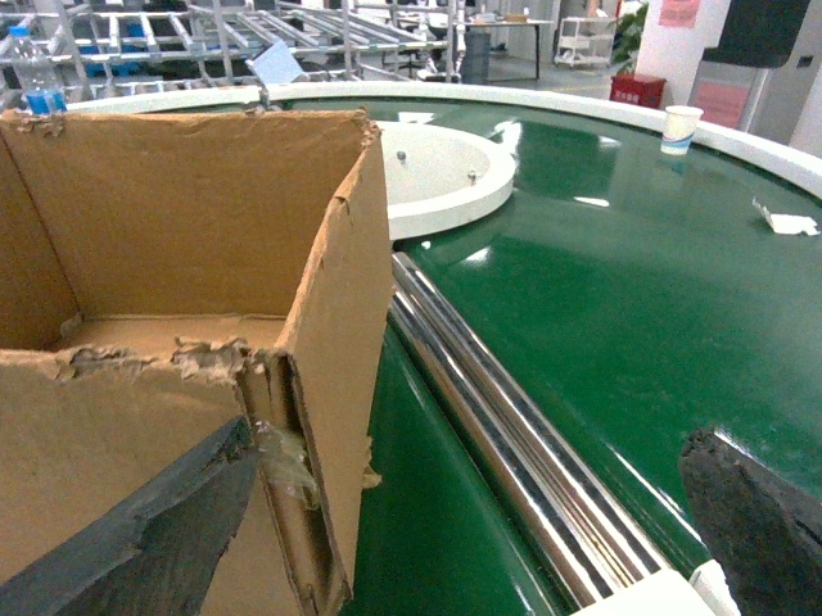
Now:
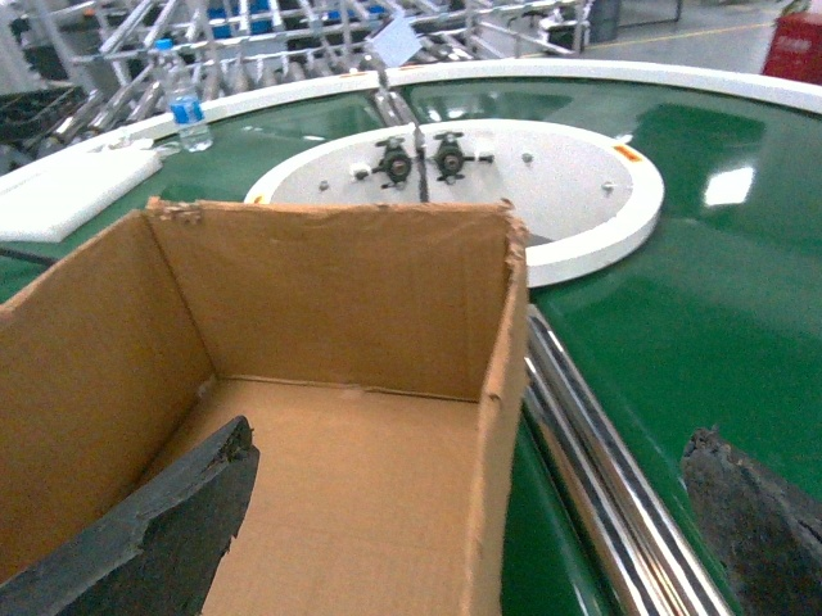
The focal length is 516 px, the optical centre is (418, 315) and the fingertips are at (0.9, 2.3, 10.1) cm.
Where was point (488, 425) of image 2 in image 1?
[332, 223]
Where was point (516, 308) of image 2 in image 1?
[368, 162]
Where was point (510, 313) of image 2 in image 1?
[361, 162]
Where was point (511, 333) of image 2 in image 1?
[361, 171]
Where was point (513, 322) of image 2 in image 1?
[363, 167]
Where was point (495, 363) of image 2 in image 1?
[343, 184]
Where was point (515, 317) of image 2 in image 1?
[366, 165]
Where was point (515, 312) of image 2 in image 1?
[366, 163]
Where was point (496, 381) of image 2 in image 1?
[343, 190]
